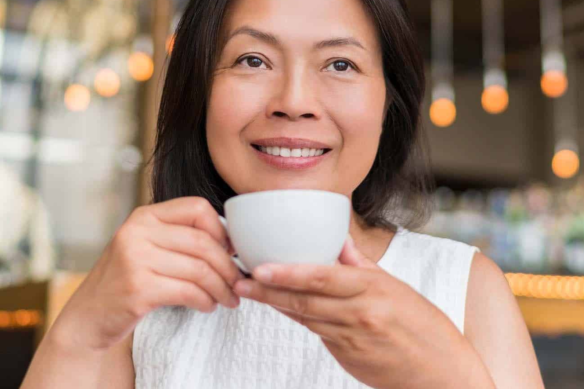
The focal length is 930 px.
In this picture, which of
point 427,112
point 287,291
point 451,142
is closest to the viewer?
point 287,291

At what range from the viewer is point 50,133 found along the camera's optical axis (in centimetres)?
505

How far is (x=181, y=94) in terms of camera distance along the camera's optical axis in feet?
3.39

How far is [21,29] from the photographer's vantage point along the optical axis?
502cm

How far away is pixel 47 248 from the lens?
4953 mm

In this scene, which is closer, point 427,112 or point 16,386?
point 16,386

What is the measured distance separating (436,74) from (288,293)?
6.92 m

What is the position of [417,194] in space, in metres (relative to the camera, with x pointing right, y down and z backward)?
(0.16, 0.00, -1.20)

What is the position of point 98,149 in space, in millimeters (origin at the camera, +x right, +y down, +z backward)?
(-1050, -246, -5104)

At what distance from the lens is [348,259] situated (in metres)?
0.68

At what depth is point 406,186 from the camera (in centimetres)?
118

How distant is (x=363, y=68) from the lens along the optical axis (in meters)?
0.94

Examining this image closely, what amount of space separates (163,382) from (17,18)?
443cm

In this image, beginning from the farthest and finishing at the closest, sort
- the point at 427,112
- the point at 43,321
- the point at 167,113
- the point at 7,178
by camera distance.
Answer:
the point at 427,112
the point at 7,178
the point at 43,321
the point at 167,113

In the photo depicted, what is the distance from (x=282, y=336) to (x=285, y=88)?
0.27 m

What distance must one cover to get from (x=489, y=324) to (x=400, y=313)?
33cm

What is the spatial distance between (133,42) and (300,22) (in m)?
4.23

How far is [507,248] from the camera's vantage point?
18.1 feet

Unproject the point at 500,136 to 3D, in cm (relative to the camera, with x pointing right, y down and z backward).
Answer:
(209, -58, -918)

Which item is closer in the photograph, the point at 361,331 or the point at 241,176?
the point at 361,331

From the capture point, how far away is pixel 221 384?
38.1 inches

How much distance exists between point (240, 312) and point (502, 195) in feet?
22.2

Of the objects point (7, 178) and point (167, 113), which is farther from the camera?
point (7, 178)
